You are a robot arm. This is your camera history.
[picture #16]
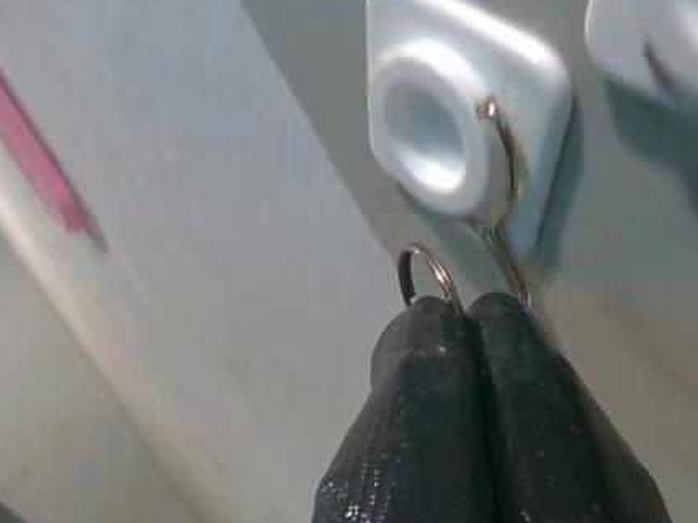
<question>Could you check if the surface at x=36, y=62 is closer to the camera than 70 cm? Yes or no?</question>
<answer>Yes</answer>
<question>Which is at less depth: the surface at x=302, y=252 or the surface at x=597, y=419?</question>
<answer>The surface at x=597, y=419</answer>
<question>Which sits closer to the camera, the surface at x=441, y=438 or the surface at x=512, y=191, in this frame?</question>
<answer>The surface at x=441, y=438</answer>
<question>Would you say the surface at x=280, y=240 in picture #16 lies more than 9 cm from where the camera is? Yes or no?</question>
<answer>Yes</answer>
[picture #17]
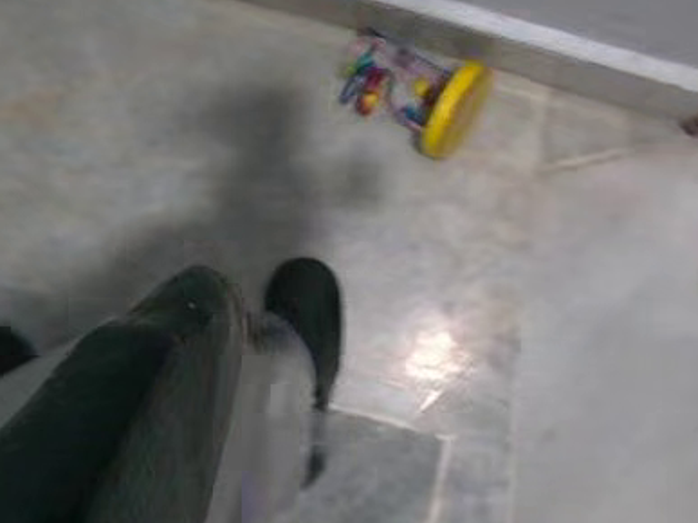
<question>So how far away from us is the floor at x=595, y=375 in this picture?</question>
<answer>Approx. 64.2 cm</answer>
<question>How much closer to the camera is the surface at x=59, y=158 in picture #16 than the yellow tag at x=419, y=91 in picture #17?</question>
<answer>15.2 cm</answer>
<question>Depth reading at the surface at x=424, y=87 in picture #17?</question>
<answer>Approx. 63.2 cm</answer>
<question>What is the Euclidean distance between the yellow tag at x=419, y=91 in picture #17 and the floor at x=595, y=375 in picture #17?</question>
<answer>Approx. 29.7 cm</answer>
